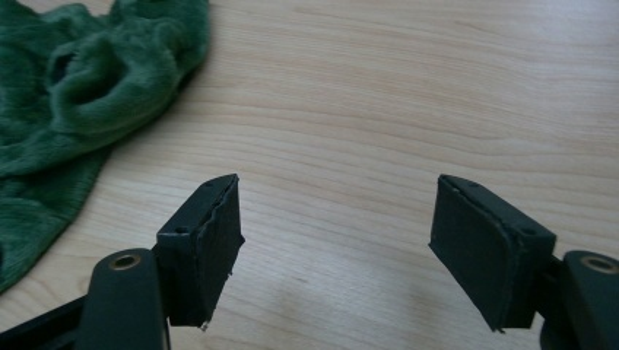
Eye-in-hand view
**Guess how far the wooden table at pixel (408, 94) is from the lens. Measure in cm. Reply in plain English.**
Looking through the camera, the wooden table at pixel (408, 94) is about 17.9 centimetres away.

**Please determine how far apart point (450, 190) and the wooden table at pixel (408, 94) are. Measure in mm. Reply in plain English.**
From point (450, 190) to the wooden table at pixel (408, 94) it is 104 millimetres.

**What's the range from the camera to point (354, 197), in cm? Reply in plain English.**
Looking through the camera, point (354, 197) is about 14.7 centimetres away.

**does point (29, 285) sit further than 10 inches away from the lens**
nope

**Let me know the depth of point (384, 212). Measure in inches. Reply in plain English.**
Point (384, 212) is at a depth of 5.6 inches.

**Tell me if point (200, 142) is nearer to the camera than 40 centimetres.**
yep

